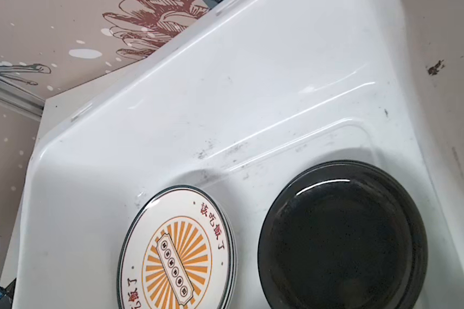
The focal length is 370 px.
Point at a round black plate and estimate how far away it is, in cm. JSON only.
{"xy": [342, 244], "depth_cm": 32.3}
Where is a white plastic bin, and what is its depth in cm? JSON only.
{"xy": [281, 86], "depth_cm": 37.0}
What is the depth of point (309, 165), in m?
0.38
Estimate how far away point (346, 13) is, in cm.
29.5
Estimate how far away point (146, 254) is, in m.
0.46
